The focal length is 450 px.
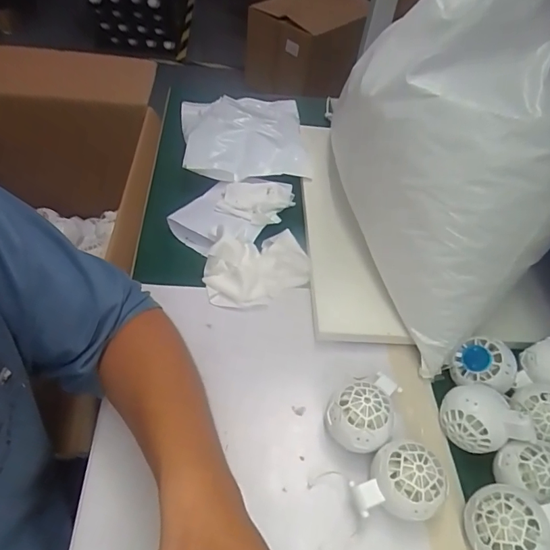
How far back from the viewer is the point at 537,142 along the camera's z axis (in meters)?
0.38

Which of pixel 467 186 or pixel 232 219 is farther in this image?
pixel 232 219

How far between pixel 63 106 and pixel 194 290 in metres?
0.47

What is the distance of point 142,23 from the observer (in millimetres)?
2400

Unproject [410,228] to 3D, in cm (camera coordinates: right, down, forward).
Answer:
(13.4, -4.6, 44.8)

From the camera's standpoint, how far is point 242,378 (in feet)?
1.56

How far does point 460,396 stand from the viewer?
435 mm

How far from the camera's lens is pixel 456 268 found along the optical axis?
435 mm

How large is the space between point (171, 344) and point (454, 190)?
0.942ft

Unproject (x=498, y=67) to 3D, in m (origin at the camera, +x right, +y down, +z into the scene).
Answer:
(0.189, -0.175, 0.384)

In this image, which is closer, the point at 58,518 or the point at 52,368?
the point at 52,368

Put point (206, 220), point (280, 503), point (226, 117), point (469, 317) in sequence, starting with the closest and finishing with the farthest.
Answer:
point (280, 503) → point (469, 317) → point (206, 220) → point (226, 117)

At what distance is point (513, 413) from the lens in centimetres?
41.1

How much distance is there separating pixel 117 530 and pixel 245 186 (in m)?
0.43

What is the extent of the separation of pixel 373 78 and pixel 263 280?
24.9cm

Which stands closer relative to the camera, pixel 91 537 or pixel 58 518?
pixel 91 537

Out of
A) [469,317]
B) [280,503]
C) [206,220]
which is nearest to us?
[280,503]

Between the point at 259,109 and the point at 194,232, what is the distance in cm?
30.7

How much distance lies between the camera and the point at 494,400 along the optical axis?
0.43 meters

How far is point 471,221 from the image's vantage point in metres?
0.42

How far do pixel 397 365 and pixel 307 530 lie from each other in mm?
193

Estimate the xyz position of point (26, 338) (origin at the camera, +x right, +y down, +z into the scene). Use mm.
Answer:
(-177, 45, 323)

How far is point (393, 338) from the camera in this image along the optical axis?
0.50 meters
